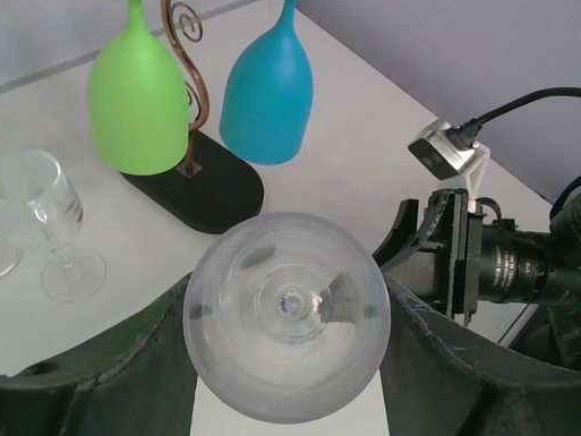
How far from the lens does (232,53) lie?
768 millimetres

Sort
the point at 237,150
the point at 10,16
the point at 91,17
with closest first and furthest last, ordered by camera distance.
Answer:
the point at 237,150, the point at 10,16, the point at 91,17

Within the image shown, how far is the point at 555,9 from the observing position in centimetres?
59.5

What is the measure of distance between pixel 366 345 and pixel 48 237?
36.6 cm

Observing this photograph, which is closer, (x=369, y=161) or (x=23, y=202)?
(x=23, y=202)

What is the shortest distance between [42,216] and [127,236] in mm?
172

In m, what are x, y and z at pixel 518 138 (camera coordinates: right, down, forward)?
(0.377, -0.131, 0.725)

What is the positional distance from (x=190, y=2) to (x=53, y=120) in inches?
13.43

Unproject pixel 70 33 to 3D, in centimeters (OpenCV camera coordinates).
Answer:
(-33.9, -28.4, 68.6)

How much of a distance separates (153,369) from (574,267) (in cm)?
31.5

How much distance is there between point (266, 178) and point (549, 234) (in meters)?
0.384

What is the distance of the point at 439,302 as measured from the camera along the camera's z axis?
0.984 ft

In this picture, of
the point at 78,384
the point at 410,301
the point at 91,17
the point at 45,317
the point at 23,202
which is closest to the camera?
the point at 78,384

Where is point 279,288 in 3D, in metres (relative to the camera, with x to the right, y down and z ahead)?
(-0.003, 0.019, 0.118)

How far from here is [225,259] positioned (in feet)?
0.390

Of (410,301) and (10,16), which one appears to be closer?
(410,301)

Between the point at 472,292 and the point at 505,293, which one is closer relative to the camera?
the point at 472,292

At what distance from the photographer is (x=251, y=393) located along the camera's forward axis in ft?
0.357

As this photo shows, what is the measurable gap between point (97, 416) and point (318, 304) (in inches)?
2.53

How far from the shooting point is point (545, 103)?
0.666 meters

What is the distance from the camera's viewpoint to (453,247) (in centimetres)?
29.4

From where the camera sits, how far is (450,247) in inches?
11.63

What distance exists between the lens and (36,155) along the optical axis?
14.53 inches
